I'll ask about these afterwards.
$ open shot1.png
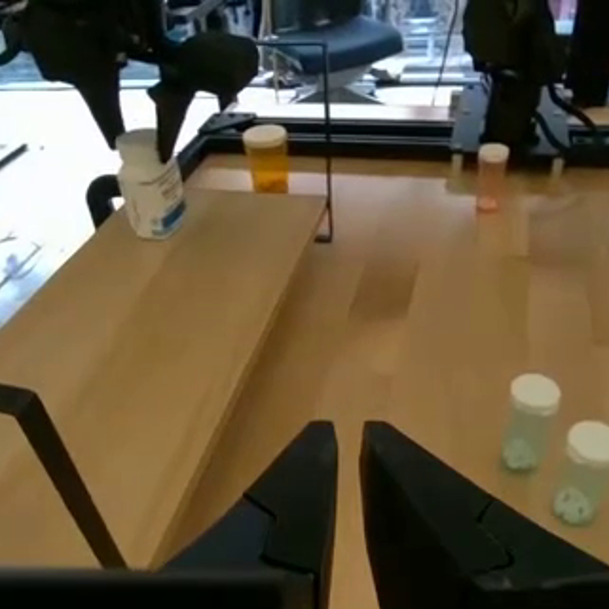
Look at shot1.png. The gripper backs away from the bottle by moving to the left.
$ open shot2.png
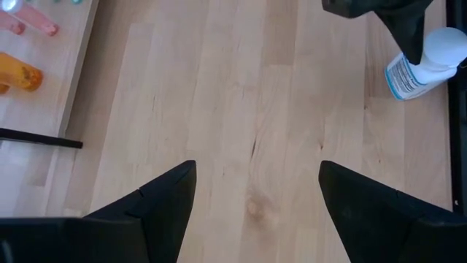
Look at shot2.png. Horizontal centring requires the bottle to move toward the left.
